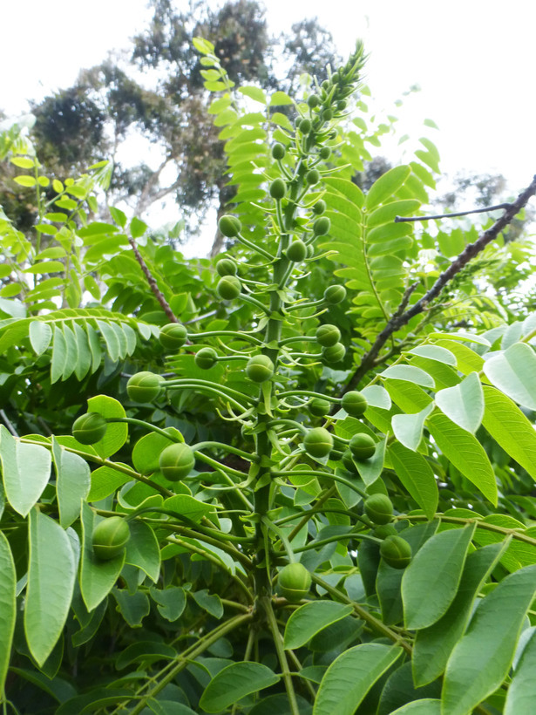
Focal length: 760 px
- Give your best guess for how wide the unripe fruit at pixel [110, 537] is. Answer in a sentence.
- Side to side, the width of the unripe fruit at pixel [110, 537] is about 18 millimeters.
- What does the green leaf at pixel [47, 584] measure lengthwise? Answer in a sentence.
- The longest visible dimension of the green leaf at pixel [47, 584] is 63 millimeters.
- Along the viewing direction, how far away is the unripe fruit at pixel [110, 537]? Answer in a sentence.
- The distance between the camera and the unripe fruit at pixel [110, 537] comes out to 376 millimeters.
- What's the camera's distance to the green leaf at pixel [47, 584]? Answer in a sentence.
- The distance from the camera to the green leaf at pixel [47, 584] is 323 millimeters.
